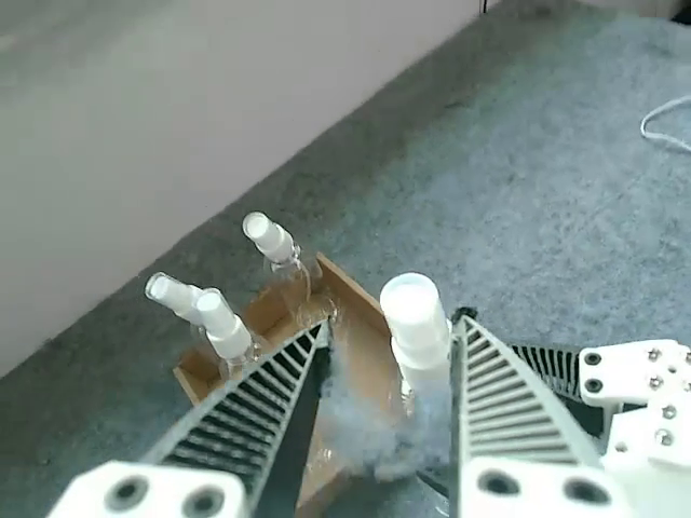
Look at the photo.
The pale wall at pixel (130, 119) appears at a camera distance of 43.1 cm.
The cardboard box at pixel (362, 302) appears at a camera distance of 39.7 cm.
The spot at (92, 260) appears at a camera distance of 47.5 cm.
